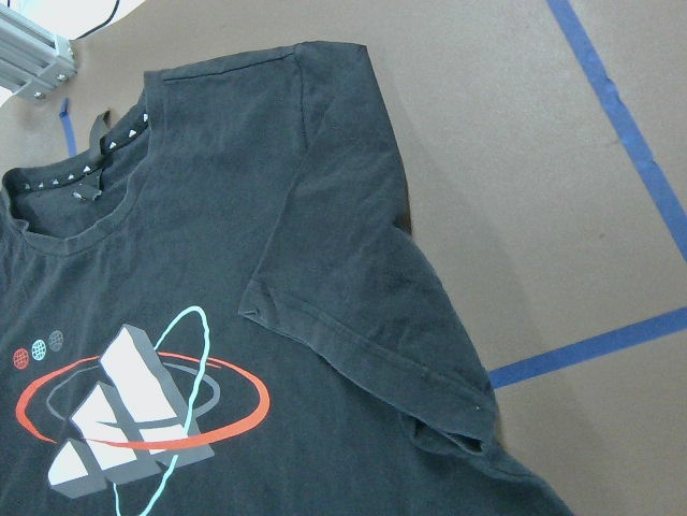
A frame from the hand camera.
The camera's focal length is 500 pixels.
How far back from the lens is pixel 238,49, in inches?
approx. 15.5 inches
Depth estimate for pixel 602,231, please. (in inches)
approx. 10.3 inches
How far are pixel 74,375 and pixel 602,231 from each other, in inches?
approx. 15.7 inches
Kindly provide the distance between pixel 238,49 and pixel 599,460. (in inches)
approx. 14.5 inches
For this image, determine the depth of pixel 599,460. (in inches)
approx. 9.7 inches
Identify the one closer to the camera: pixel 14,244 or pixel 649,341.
pixel 649,341
